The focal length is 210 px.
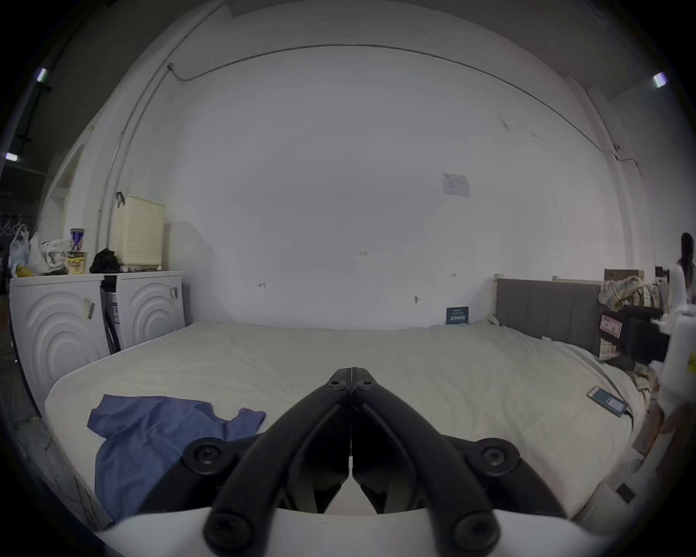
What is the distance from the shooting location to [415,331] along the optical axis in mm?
1109

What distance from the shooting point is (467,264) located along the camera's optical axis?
124.2cm

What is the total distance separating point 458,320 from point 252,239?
1.46 meters

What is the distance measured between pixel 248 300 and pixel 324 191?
2.795ft

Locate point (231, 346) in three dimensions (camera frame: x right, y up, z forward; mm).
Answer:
(-508, -293, 777)

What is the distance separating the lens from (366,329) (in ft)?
4.11

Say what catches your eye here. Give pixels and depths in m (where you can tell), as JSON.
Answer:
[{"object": "cream bed", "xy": [414, 362], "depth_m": 0.707}, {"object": "blue short-sleeved shirt", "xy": [150, 436]}]

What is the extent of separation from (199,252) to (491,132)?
2.53 metres

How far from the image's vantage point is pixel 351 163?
122.0cm

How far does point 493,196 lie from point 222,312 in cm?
213.7

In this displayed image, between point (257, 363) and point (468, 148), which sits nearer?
point (257, 363)

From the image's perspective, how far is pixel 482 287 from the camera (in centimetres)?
124.4

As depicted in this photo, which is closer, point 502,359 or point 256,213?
point 502,359

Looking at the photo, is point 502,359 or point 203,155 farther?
point 203,155

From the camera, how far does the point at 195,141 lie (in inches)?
47.41

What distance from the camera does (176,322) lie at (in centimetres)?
103.5

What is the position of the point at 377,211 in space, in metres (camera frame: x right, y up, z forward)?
(0.184, 0.422, 1.232)

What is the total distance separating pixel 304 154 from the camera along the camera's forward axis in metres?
1.22
